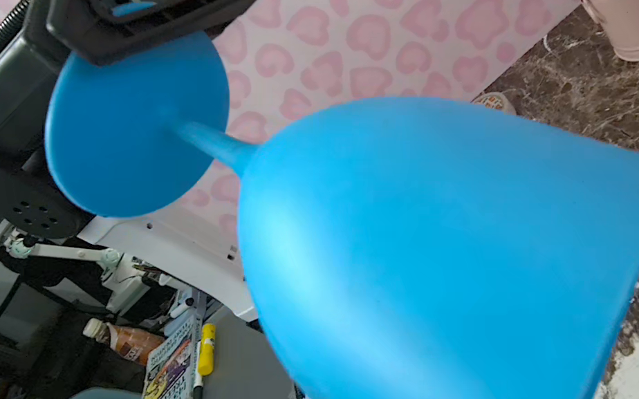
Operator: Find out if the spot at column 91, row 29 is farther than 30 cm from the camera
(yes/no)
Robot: no
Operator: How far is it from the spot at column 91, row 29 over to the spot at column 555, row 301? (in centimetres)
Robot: about 13.5 cm
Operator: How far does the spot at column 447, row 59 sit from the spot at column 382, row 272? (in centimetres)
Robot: about 73.5 cm
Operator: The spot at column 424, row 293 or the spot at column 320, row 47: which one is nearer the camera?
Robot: the spot at column 424, row 293
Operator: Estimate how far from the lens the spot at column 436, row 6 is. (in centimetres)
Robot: about 69.9 cm
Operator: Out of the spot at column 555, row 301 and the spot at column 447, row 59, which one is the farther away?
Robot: the spot at column 447, row 59
